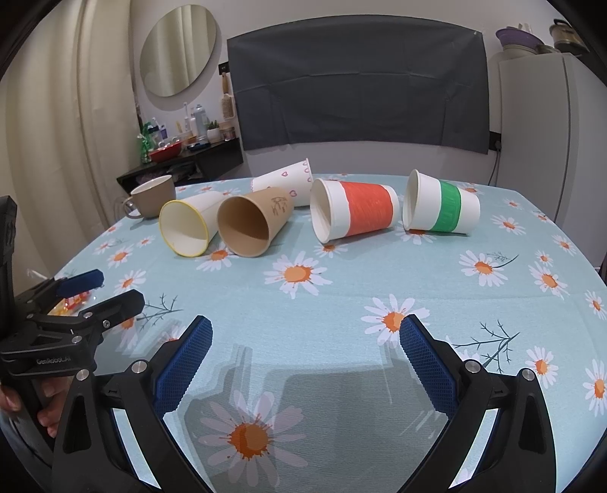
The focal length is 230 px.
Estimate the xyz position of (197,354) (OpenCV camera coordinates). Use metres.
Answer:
(-0.048, 0.047, 0.092)

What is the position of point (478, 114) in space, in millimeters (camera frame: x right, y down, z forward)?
(757, -592, 651)

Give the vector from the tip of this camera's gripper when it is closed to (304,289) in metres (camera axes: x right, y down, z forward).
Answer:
(0.000, -0.003, 0.078)

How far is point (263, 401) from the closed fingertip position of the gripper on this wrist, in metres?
0.06

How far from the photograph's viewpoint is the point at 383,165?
928 millimetres

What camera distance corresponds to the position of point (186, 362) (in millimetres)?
81

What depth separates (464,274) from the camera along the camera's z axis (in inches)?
7.62

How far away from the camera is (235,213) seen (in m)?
0.27

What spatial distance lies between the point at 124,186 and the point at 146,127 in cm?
36.3

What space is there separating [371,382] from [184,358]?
11.1cm

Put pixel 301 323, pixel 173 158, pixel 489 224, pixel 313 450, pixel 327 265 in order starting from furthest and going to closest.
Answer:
1. pixel 173 158
2. pixel 489 224
3. pixel 327 265
4. pixel 301 323
5. pixel 313 450

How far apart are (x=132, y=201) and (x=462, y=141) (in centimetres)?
117.1

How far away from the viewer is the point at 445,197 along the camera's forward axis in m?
0.22

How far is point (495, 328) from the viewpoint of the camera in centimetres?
13.6

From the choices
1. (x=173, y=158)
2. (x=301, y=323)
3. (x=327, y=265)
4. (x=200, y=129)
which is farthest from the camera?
(x=200, y=129)

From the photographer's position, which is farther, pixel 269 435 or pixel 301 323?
pixel 301 323

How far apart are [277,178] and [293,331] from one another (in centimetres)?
22.6

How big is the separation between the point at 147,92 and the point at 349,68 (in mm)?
1159

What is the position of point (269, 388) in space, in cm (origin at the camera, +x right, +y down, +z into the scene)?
(-2.2, 8.7, 13.1)

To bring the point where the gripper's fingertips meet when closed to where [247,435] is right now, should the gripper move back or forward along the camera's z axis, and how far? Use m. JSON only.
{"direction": "back", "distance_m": 0.026}

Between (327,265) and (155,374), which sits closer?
(155,374)

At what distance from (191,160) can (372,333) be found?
0.93 m

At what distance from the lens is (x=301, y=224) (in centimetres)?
31.1

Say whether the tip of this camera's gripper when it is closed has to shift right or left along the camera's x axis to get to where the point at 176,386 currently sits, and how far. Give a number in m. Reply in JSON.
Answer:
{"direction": "left", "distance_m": 0.049}

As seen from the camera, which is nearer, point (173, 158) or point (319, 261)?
point (319, 261)

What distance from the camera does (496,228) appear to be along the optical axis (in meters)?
0.26

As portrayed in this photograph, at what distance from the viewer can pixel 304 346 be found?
15.8 centimetres
